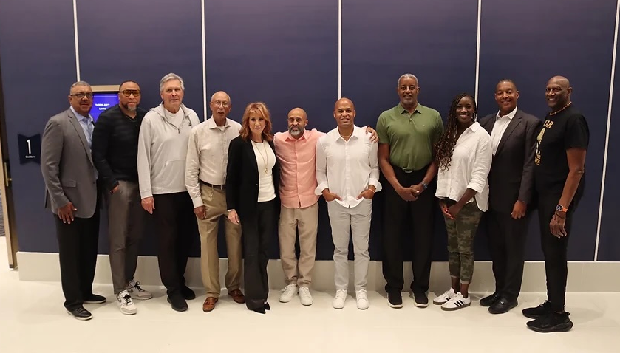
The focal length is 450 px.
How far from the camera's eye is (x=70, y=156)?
363 cm

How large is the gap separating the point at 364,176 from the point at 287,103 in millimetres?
1040

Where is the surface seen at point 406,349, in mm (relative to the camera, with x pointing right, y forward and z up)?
(688, 3238, -1241)

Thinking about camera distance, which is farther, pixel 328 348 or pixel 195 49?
pixel 195 49

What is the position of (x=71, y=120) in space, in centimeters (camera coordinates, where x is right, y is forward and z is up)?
(-192, 365, 45)

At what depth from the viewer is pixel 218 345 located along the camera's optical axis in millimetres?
3301

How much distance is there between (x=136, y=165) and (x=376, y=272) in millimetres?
2391

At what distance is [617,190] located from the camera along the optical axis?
13.8 feet

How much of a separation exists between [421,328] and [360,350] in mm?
611

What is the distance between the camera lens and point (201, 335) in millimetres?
3457

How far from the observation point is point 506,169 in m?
3.62

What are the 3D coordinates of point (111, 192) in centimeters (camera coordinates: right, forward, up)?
(-163, 374, -13)

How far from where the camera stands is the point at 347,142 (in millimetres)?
3808

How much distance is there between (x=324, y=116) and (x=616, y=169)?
109 inches

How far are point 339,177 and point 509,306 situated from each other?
1817mm

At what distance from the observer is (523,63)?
409 centimetres

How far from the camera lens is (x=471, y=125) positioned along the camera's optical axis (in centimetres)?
368

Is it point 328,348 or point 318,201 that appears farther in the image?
point 318,201

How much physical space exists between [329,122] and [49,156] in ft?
7.66

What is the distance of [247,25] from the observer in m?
4.16

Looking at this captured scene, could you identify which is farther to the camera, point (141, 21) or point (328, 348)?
point (141, 21)
